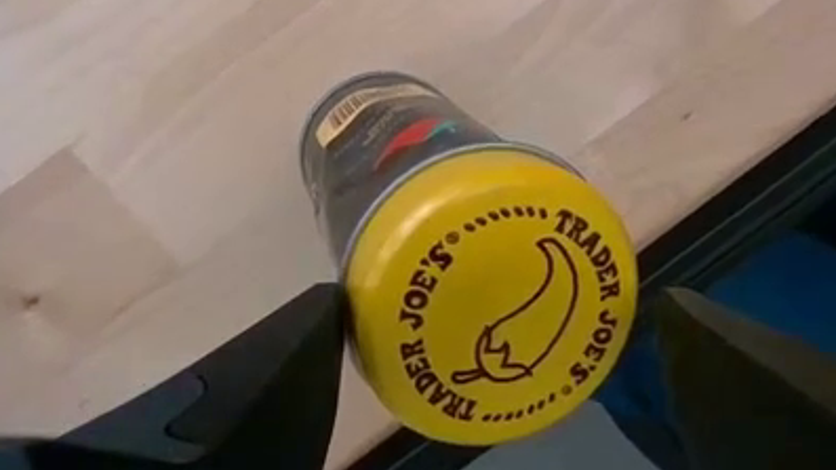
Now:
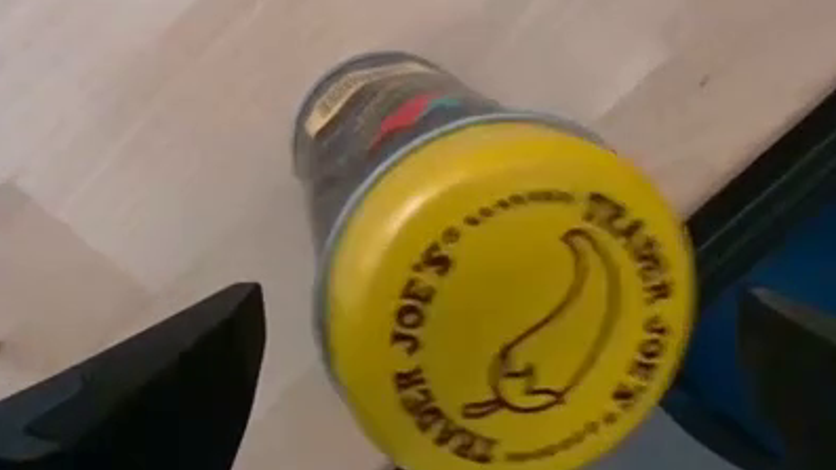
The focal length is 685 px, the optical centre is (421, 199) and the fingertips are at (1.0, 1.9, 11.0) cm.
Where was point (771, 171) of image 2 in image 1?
[737, 200]
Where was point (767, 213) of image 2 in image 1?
[731, 236]
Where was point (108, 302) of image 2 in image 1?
[140, 269]
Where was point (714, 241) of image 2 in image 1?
[683, 256]
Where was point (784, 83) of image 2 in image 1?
[753, 123]
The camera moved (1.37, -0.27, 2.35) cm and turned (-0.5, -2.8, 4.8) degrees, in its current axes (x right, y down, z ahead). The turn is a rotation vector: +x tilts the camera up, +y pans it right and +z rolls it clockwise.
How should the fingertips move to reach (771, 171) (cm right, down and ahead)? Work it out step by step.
Match in image 1: (737, 200)
Lens distortion: small
Corrected for the turn = (737, 200) rotated by (0.5, 2.8, -4.8) degrees = (777, 165)
Parallax in x = 777 − 771 = 6 px, too small to triangulate
Depth by eye ≈ 21.6 cm
Right of the camera = (x − centre x) × depth / focal length = (771 − 421) × 21.6 / 685 = 11.0 cm
Down from the camera = (y − centre y) × depth / focal length = (171 − 199) × 21.6 / 685 = -0.9 cm
From the fingertips = (right, down, depth) − fingertips = (11.0, -0.9, 21.6) − (1.0, 1.9, 11.0) = (10.0, -2.8, 10.6) cm
Would the fingertips close on that exact spot? no
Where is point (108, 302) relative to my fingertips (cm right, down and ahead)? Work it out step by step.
Match in image 1: (140, 269)
Lens distortion: small
Corrected for the turn = (140, 269) rotated by (0.5, 2.8, -4.8) degrees = (185, 283)
Parallax in x = 185 − 108 = 77 px
Pixels from centre = 185 − 421 = -236 px
Depth = (focal length × move right − pixels from centre × move ahead) / parallax = (685 × 1.37 − (-236) × 2.35) / 77 = (938.45 − (-554.6)) / 77 = 1493.05 / 77 = 19.4 cm
Right of the camera = (x − centre x) × depth / focal length = (108 − 421) × 19.4 / 685 = -8.9 cm
Down from the camera = (y − centre y) × depth / focal length = (302 − 199) × 19.4 / 685 = 2.9 cm
From the fingertips = (right, down, depth) − fingertips = (-8.9, 2.9, 19.4) − (1.0, 1.9, 11.0) = (-9.9, 1.0, 8.4) cm
Would the fingertips close on that exact spot? no
